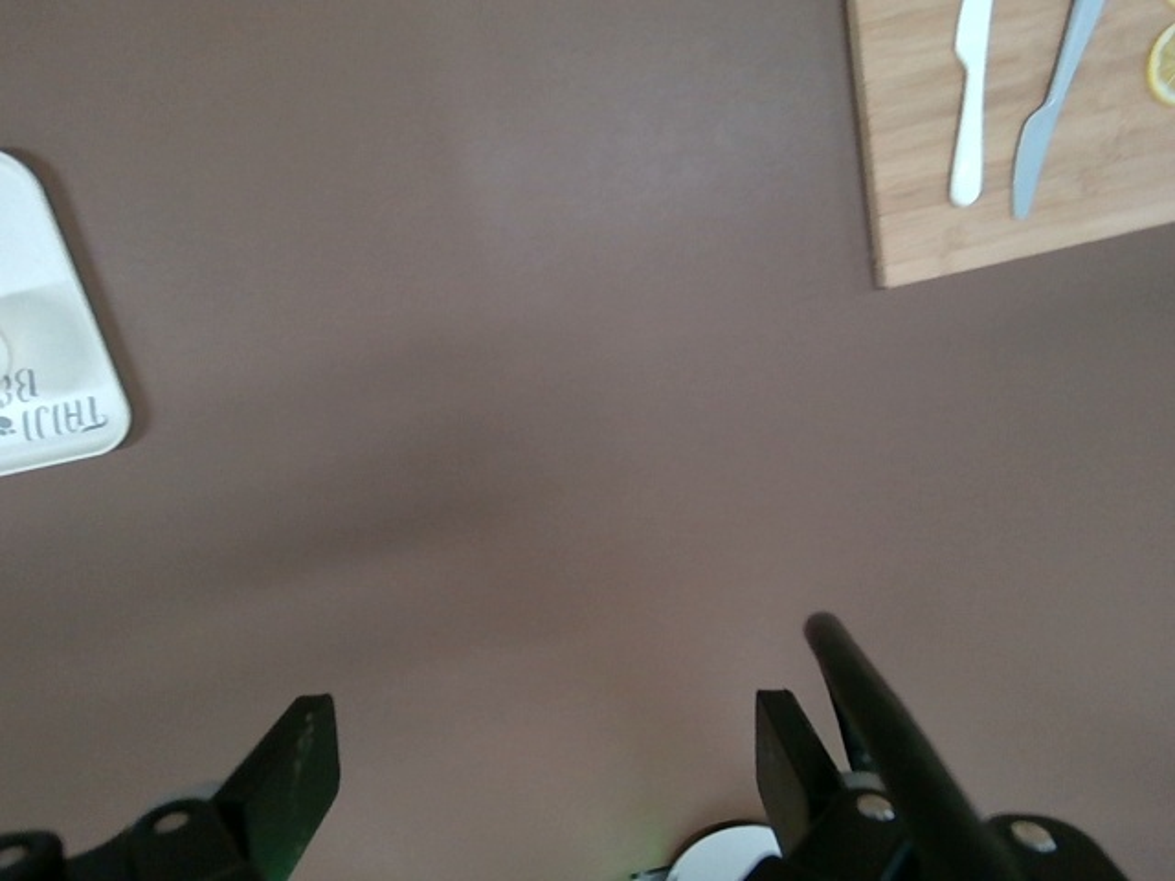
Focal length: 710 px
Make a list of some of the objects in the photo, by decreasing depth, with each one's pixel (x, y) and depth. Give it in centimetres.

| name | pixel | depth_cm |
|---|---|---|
| wooden cutting board | [1109, 167] | 53.3 |
| white knife | [961, 193] | 52.6 |
| white knife | [1036, 133] | 51.9 |

